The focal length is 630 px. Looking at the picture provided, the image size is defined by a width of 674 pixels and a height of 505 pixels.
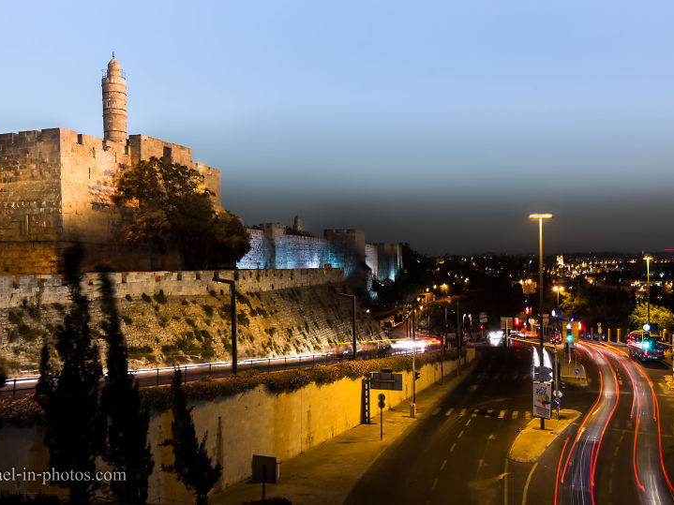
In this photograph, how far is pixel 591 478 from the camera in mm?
22932

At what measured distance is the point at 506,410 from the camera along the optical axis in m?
35.9

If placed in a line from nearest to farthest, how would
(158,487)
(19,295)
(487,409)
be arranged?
(158,487), (19,295), (487,409)

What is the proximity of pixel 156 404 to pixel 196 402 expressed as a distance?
6.36 ft

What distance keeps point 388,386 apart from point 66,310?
625 inches

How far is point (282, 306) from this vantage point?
1832 inches

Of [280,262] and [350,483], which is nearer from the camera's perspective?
[350,483]

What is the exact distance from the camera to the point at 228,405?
22.6 metres

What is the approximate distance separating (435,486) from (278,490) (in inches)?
216

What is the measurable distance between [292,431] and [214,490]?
5.50 metres

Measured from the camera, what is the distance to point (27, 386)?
2348 cm

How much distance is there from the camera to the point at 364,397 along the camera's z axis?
33970 mm

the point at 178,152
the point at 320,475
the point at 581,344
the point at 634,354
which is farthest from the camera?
the point at 581,344

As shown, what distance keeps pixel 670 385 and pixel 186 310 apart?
33182 mm

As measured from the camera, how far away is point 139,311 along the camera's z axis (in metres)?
33.9

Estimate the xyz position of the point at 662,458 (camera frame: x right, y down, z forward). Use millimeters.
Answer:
(13418, 8510, 25755)

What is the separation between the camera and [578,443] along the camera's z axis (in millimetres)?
28182

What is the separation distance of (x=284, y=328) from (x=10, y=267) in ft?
56.8

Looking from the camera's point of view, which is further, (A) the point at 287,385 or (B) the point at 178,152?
(B) the point at 178,152

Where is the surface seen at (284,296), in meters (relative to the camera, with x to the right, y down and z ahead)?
(-3.95, 3.33, 48.09)

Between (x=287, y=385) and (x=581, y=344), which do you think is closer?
(x=287, y=385)

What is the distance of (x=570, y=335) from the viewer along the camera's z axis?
3380cm

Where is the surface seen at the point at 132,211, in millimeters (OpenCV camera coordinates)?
(-13442, -2712, 42233)
